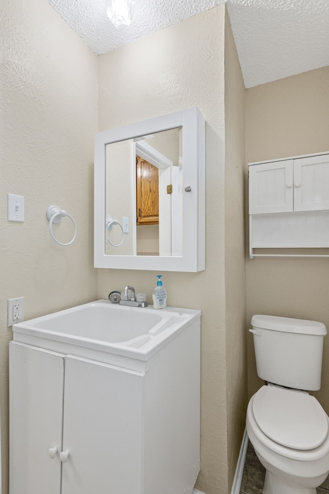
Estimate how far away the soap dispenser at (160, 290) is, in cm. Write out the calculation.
Opposite edges: (159, 274), (159, 309)
Physical size ≈ 17.9 cm
Size in the image = 309 - 274 = 35 px
Focal length ≈ 260 px
Depth = focal length × physical size / size in the image = 260 × 17.9 / 35 = 133.0 cm
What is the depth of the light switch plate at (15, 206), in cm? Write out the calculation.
Opposite edges: (15, 194), (15, 222)
Physical size ≈ 12.0 cm
Size in the image = 222 - 194 = 28 px
Depth = focal length × physical size / size in the image = 260 × 12.0 / 28 = 111.4 cm
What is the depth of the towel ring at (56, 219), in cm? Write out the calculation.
Opposite edges: (55, 205), (64, 246)
Physical size ≈ 21.0 cm
Size in the image = √((64 - 55)² + (246 - 205)²) = 42 px
Depth = focal length × physical size / size in the image = 260 × 21.0 / 42 = 130.0 cm
